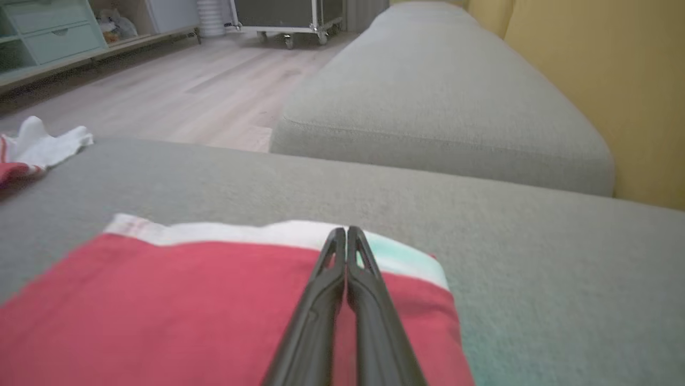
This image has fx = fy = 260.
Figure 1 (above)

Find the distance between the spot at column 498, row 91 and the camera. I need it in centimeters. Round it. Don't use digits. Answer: Forty-six centimetres
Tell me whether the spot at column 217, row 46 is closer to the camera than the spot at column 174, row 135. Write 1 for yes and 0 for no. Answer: 0
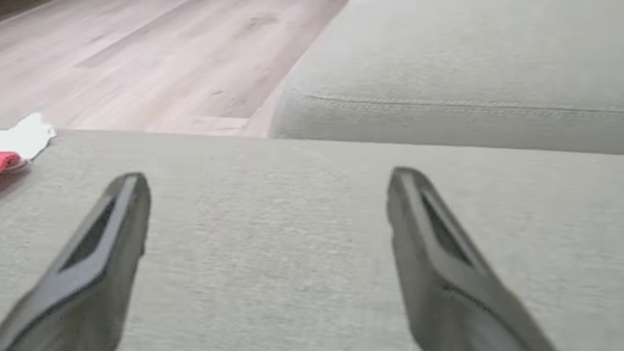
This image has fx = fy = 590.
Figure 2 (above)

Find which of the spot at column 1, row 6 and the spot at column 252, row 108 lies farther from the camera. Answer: The spot at column 1, row 6
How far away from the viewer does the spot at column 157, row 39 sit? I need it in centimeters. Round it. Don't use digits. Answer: One hundred ninety-eight centimetres
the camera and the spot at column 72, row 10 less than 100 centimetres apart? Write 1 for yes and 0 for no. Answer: 0
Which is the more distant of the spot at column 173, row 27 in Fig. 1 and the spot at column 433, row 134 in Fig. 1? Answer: The spot at column 173, row 27 in Fig. 1
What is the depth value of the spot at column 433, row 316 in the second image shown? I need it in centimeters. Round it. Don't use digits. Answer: Nine centimetres
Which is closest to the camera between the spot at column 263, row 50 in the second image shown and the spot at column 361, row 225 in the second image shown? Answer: The spot at column 361, row 225 in the second image shown
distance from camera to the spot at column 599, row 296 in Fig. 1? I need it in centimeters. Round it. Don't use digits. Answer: Fifteen centimetres
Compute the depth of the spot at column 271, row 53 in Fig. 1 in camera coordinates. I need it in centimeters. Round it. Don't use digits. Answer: Two hundred eleven centimetres
